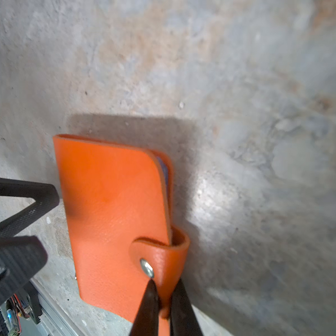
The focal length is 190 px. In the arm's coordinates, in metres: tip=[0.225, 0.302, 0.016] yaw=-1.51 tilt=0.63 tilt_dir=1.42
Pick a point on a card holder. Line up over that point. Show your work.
Card holder: at (111, 209)
Where the gripper would land: (166, 279)
Gap right in the image: about -0.024 m
Gap up in the image: about 0.037 m
Image right, in the arm's axes = (cos(yaw), sin(yaw)) = (cos(-1.51), sin(-1.51)) = (0.061, -0.998)
Image up, in the arm's axes = (-sin(yaw), cos(yaw)) = (0.998, 0.061)
Move = gap right * image right + gap up * image up = -0.024 * (0.061, -0.998) + 0.037 * (0.998, 0.061) = (0.035, 0.026) m
Goal = tip + move = (0.225, 0.302) + (0.035, 0.026) = (0.260, 0.328) m
Length of the move = sqrt(0.035^2 + 0.026^2) = 0.044 m
Lined up already (within 0.02 m)? 0.044 >= 0.02, so no
